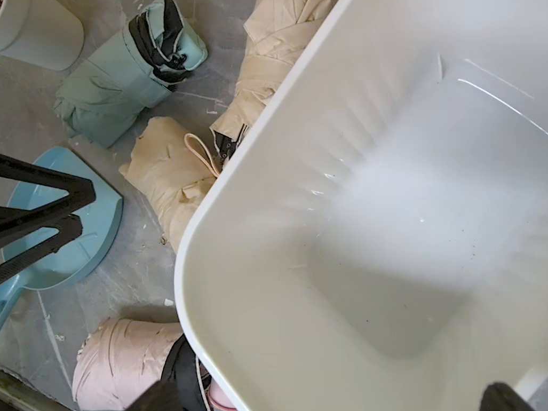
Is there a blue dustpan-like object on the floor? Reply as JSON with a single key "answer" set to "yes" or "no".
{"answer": "yes"}

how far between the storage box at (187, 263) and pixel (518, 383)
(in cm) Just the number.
16.1

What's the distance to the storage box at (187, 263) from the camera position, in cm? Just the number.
20.2

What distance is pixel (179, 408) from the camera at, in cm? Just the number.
10.6

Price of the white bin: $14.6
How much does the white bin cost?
$14.6

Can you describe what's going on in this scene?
A large white plastic bin takes up the right side of the view, standing on a worn grey floor. Beside it lie several rolled-up fabric bundles that look like folded umbrellas, in green, beige and pink. A light blue dustpan-like object sits on the left, with dark gripper parts reaching in at the edges.

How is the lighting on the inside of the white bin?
Bright, with some glossy reflections

